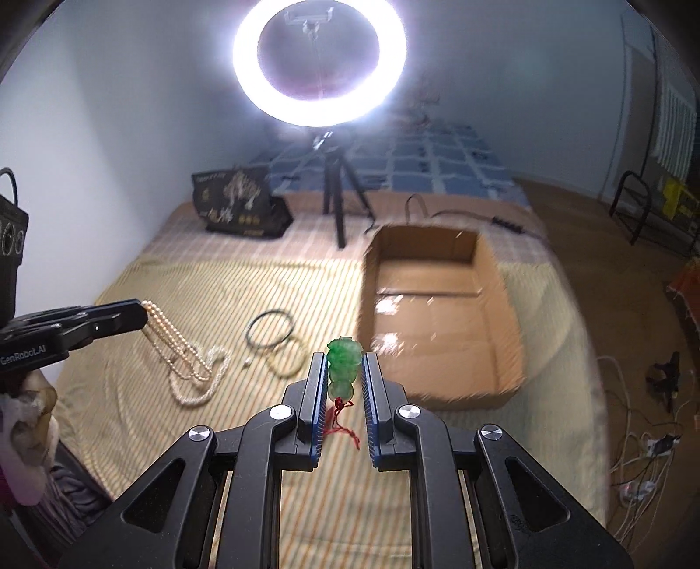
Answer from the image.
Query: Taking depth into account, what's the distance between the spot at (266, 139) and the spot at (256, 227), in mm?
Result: ~865 millimeters
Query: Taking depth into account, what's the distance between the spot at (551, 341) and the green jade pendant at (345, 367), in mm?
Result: ~335 millimeters
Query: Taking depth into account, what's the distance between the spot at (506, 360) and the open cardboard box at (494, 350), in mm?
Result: ~34 millimeters
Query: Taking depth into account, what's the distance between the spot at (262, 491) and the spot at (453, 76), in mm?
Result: ~1731 millimeters
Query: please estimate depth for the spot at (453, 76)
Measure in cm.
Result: ~106.2 centimeters
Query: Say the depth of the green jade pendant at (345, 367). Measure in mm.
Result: ~118 millimeters
